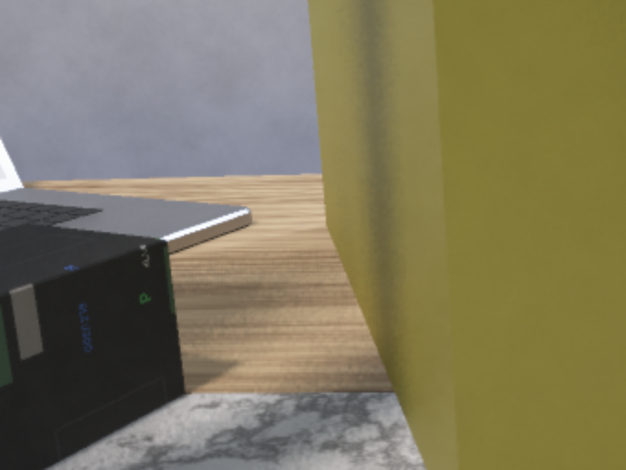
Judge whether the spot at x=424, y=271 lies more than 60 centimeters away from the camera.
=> no
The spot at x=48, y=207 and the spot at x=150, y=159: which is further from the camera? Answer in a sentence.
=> Seen from the camera, of the spot at x=48, y=207 and the spot at x=150, y=159 the further one is the spot at x=150, y=159.
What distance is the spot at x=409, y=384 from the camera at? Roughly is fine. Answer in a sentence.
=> From the lens, the spot at x=409, y=384 is about 34 centimeters away.
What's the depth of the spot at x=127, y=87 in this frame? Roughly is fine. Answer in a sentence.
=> The scene depth at the spot at x=127, y=87 is 109 centimeters.
